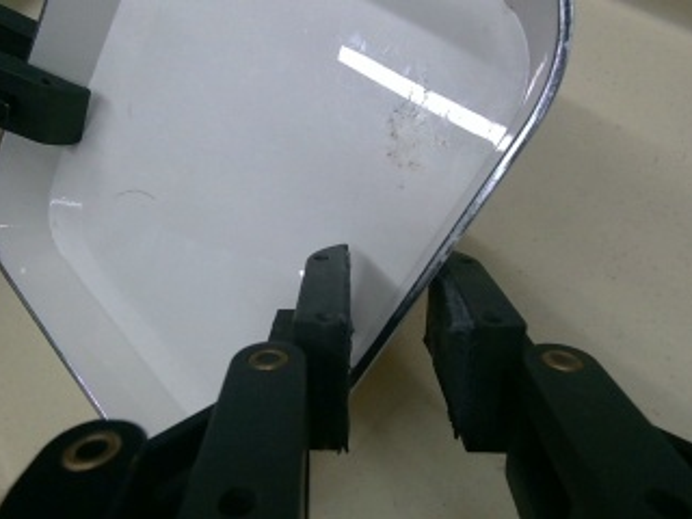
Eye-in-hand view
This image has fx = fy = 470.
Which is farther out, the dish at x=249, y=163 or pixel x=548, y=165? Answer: Pixel x=548, y=165 is deeper.
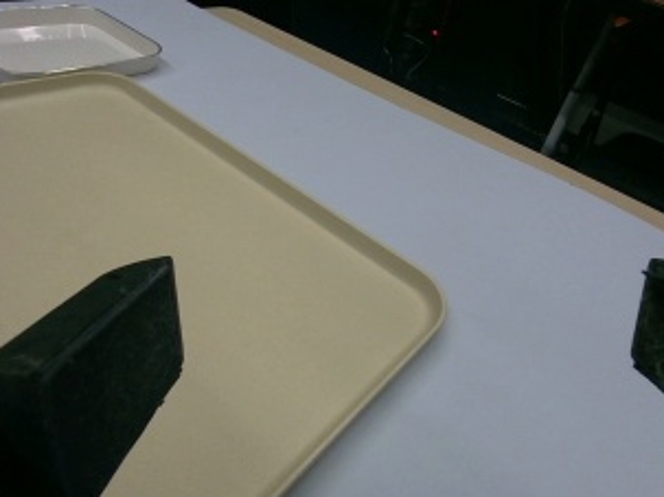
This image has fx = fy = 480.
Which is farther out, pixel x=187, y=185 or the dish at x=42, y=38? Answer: The dish at x=42, y=38 is deeper.
